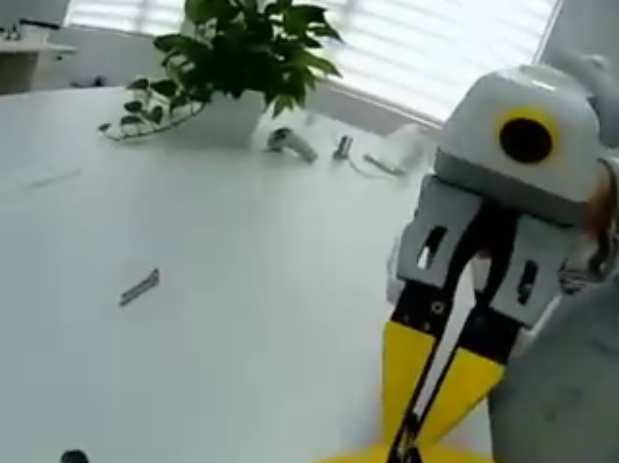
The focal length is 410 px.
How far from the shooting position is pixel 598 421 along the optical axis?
0.22 metres

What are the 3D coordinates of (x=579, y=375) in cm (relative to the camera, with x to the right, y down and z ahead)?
(21.5, 11.6, 26.2)

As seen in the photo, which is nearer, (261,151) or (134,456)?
(134,456)

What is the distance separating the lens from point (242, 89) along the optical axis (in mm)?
777

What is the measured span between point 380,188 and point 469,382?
2.617 ft

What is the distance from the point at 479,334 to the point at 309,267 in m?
0.32

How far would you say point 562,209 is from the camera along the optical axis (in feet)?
0.53

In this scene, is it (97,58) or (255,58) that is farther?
(97,58)

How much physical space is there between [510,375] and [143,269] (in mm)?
353

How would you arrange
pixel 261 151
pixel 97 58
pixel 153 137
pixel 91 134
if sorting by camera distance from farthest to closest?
pixel 97 58 → pixel 261 151 → pixel 153 137 → pixel 91 134

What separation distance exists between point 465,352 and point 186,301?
0.829 feet

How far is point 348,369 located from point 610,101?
0.26 meters

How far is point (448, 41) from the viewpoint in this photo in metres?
2.14

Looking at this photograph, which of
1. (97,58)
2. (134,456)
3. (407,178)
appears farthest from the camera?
(97,58)

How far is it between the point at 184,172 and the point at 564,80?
0.57 metres

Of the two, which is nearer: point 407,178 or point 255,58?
point 255,58

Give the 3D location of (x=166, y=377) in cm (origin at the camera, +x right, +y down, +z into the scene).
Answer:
(-9.9, 9.3, 24.9)

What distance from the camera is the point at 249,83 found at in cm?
78.9

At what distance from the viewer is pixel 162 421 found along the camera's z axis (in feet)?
0.70

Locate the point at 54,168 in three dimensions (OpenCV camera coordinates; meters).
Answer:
(-0.371, -0.096, 0.500)

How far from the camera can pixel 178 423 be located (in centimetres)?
21.7

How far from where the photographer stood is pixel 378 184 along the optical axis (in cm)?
95.1

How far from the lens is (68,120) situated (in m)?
0.73
